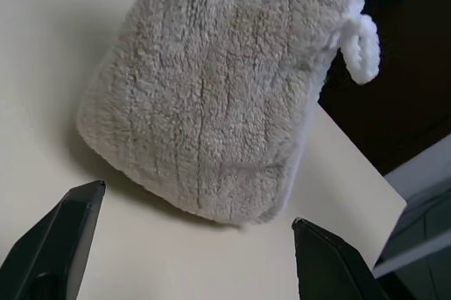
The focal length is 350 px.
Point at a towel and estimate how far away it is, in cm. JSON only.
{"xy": [200, 100], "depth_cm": 20.3}
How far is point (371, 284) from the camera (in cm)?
9.0
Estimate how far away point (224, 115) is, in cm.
20.7
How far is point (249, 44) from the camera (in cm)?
18.8
